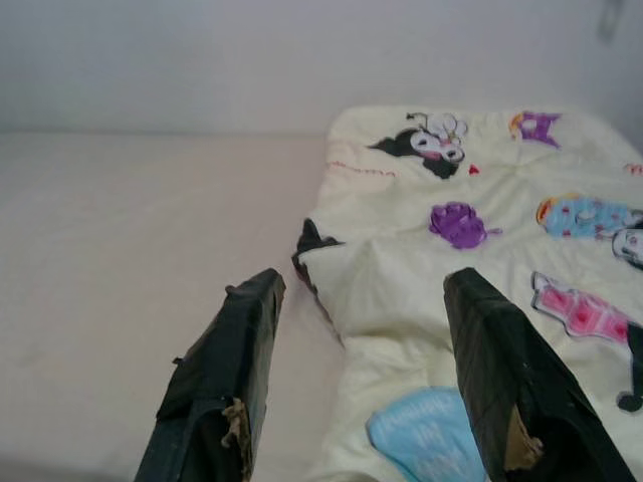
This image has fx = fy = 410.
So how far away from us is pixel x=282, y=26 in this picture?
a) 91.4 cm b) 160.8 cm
a
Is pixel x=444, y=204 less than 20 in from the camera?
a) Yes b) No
b
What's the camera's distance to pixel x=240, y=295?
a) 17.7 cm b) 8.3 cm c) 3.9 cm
b
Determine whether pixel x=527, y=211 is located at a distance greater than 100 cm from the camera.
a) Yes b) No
b
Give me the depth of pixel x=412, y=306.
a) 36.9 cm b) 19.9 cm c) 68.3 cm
a
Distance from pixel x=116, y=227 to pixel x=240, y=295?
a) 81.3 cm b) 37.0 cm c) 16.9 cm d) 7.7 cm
a
